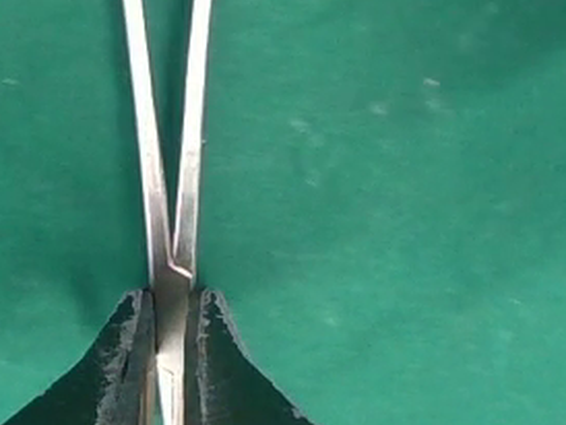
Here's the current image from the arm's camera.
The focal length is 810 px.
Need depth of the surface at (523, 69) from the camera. Roughly 14.3 cm from the viewpoint.
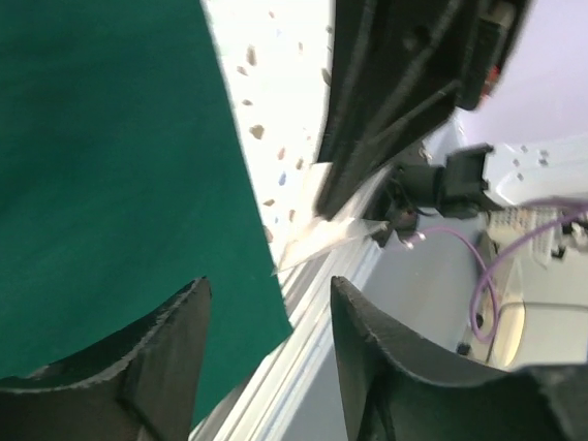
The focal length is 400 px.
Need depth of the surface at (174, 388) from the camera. Roughly 9.7 cm from the viewpoint.
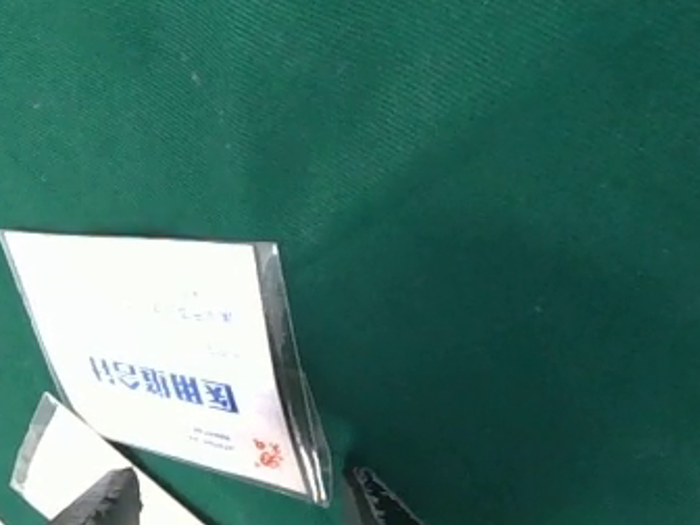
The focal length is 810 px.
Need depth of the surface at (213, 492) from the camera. Roughly 16.7 cm from the viewpoint.
